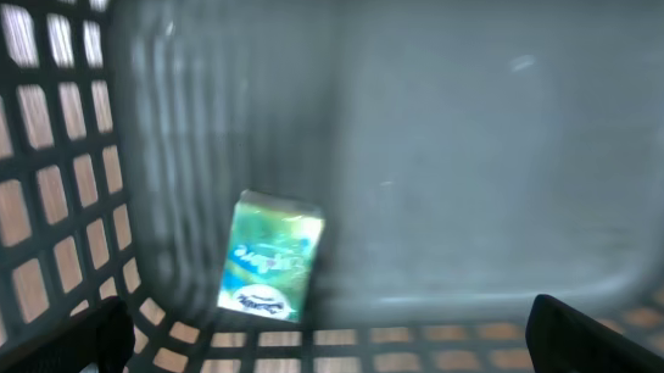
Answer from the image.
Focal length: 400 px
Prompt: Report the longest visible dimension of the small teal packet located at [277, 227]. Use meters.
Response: 0.075m

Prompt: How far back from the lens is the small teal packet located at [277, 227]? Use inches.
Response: 9.2in

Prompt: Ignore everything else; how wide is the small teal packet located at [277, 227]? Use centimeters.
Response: 5.1cm

